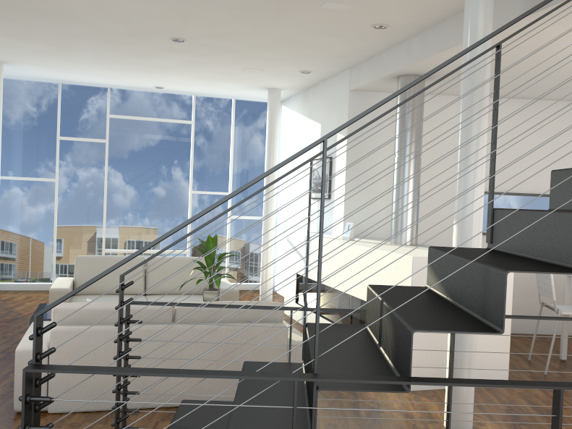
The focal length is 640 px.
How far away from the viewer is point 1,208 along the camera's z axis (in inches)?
292

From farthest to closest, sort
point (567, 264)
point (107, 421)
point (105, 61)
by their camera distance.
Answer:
point (105, 61), point (107, 421), point (567, 264)

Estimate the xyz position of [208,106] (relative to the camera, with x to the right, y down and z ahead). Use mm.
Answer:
(-963, -1342, 8035)

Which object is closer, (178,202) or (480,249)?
(480,249)

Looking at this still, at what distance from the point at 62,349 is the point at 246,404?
166 centimetres

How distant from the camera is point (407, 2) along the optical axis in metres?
3.92

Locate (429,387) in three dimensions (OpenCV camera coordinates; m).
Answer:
(0.91, 1.09, 4.03)

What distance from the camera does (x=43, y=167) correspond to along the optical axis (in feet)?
24.7

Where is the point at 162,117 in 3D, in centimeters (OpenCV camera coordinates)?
(-151, -118, 788)

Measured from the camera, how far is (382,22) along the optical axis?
14.3 ft

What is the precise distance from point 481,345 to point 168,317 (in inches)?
79.4

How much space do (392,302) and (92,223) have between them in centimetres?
614

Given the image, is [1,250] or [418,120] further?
[1,250]

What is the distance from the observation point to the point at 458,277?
2143mm

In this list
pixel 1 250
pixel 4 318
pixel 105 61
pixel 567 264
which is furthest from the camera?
pixel 1 250

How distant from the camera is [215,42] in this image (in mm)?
5180

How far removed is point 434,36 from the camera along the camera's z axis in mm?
4383

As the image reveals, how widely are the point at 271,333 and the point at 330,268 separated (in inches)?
69.8

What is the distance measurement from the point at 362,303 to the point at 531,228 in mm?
2636

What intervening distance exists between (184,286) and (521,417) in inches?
137

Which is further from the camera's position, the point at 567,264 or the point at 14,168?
the point at 14,168

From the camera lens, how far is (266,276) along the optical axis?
23.7 feet

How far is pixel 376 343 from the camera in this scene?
226 cm
